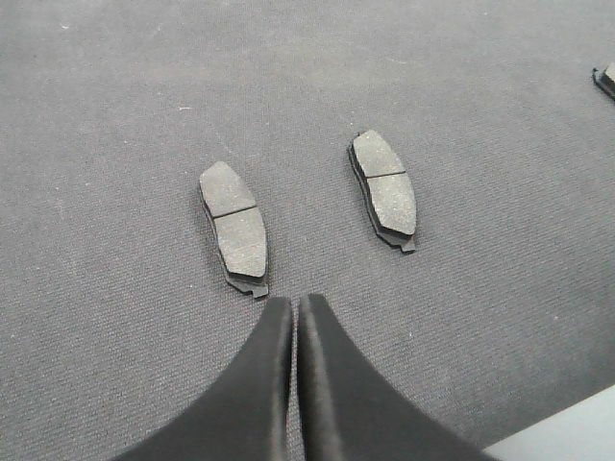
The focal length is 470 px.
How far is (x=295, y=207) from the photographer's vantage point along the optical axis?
34.9cm

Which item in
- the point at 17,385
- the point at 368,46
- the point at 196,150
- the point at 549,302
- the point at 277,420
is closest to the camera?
the point at 277,420

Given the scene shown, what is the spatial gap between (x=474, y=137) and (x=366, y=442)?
37.9 cm

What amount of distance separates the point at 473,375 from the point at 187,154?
0.254 meters

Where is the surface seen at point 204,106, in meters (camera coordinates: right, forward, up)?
(-0.078, 0.405, 0.089)

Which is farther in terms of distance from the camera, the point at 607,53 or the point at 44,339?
the point at 607,53

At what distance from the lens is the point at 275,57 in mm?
450

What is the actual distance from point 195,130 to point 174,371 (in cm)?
19.4

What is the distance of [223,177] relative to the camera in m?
0.345

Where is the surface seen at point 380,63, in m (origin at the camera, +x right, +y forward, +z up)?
(0.080, 0.454, 0.141)

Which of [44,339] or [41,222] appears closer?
[44,339]

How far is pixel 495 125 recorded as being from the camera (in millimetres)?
414

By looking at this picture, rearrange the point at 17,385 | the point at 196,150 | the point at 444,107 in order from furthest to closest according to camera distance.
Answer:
the point at 444,107, the point at 196,150, the point at 17,385

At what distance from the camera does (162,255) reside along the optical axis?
0.320 m

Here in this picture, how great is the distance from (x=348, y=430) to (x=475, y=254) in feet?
0.970

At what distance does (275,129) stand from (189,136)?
7.0 centimetres

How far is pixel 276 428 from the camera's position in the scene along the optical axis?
0.069 meters

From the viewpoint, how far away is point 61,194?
0.343 m

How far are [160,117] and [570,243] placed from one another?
0.330m

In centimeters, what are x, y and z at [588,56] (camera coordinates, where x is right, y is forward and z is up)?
(29.5, 48.3, 15.7)

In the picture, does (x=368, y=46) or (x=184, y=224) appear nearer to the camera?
(x=184, y=224)

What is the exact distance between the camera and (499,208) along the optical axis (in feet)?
1.186

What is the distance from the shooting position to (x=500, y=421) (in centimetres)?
27.9
